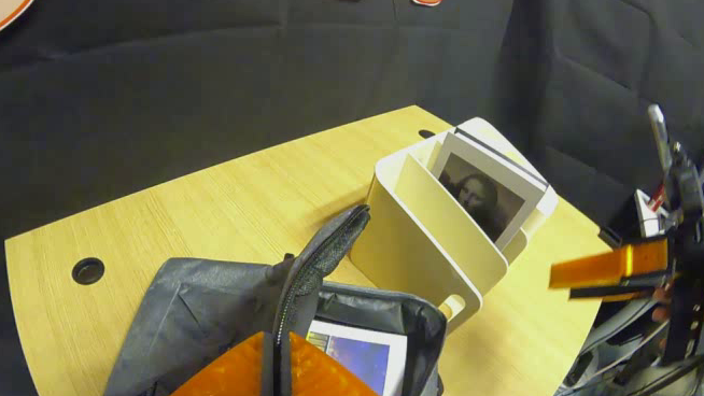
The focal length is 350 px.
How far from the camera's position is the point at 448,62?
1024 mm

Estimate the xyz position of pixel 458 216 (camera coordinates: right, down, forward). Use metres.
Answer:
(0.157, 0.030, 0.489)

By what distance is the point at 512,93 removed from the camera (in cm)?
125.1

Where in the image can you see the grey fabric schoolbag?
(184,322)

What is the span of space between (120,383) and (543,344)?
0.642 meters

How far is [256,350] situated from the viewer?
0.120m

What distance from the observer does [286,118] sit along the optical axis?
70.2cm

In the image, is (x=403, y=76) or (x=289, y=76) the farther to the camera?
(x=403, y=76)

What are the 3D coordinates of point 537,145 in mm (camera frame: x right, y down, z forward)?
(798, -241, 1289)

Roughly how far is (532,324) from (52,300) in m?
0.790

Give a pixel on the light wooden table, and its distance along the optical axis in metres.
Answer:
[184, 225], 0.526 metres

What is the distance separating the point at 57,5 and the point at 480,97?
1.413 metres

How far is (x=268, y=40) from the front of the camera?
51.3 cm

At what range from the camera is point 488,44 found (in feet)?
3.754

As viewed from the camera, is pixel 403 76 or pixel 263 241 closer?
pixel 263 241

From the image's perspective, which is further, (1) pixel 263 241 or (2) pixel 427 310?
(1) pixel 263 241

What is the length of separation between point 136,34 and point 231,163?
1.235 ft

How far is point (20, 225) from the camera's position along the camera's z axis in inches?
14.88

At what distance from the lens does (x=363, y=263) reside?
544 mm
